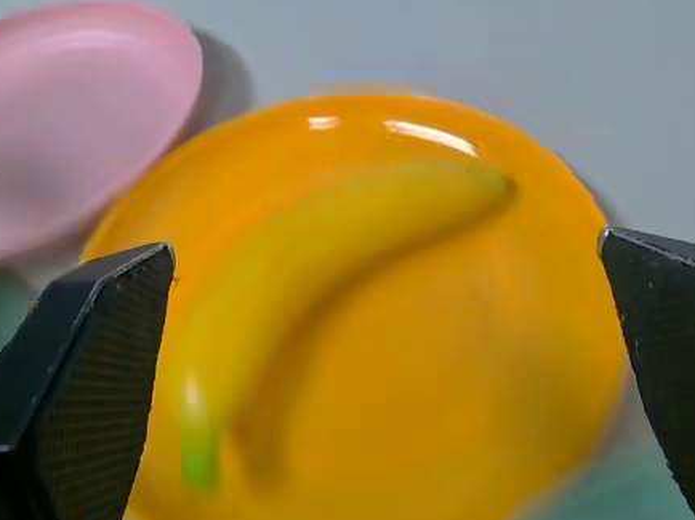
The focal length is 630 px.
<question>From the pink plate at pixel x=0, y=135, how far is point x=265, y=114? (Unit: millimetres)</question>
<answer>152 mm</answer>
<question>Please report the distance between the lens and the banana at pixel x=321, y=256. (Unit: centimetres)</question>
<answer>23.4 cm</answer>
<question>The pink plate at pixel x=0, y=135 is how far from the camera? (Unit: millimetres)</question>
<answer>327 mm</answer>
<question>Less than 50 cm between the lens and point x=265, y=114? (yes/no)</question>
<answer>yes</answer>
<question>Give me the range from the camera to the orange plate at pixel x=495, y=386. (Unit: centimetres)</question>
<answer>21.1 cm</answer>
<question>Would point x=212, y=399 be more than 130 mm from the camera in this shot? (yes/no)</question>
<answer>yes</answer>
